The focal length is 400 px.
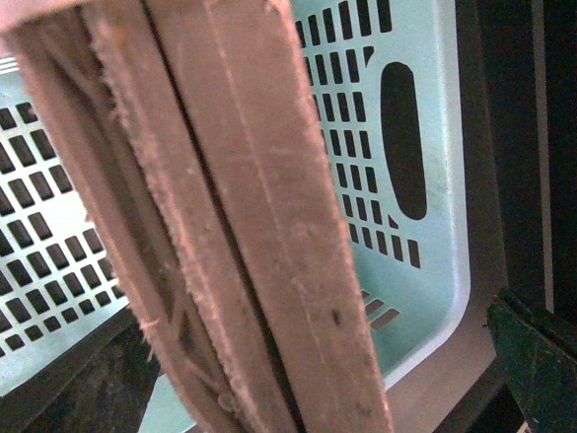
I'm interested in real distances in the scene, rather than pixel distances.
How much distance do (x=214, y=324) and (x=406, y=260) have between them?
0.250 m

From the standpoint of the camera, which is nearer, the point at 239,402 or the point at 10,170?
the point at 239,402

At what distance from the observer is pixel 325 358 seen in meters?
0.075

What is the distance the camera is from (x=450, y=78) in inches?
8.41

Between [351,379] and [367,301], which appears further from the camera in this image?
[367,301]

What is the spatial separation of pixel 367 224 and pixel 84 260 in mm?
229

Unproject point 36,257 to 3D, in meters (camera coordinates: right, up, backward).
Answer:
(-0.190, -0.031, -0.296)

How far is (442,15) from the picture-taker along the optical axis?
202 mm

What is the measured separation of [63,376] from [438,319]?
0.805 ft

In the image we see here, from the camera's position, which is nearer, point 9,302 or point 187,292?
point 187,292

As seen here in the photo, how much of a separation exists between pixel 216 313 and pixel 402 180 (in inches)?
8.76

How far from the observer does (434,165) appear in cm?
24.0

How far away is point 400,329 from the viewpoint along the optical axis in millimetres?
269

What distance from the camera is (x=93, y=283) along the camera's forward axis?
0.323 metres

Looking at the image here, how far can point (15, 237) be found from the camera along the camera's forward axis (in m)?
0.286

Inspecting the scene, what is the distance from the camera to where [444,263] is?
0.270 metres

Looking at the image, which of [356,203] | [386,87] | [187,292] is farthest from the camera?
[356,203]

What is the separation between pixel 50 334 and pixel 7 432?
0.994ft

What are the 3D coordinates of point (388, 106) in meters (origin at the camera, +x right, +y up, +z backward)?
(0.064, 0.071, -0.250)

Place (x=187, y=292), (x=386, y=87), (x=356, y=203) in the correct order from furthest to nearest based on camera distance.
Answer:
(x=356, y=203)
(x=386, y=87)
(x=187, y=292)

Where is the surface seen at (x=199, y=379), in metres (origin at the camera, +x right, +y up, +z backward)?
(-0.016, -0.030, -0.073)

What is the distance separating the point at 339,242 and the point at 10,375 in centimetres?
34.5

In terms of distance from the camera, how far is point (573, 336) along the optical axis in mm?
77
